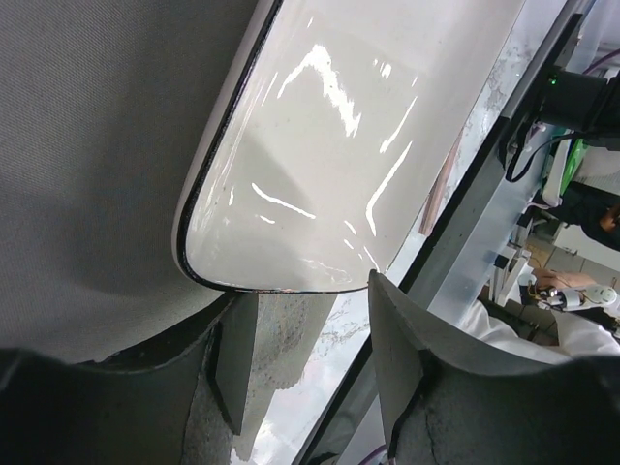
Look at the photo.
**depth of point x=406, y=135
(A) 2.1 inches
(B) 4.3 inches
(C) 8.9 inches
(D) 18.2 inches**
C

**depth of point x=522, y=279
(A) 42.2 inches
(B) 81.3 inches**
A

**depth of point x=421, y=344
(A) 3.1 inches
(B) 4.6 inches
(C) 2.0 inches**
A

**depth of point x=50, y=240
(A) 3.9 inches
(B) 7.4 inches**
A

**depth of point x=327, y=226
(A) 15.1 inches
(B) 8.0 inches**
B

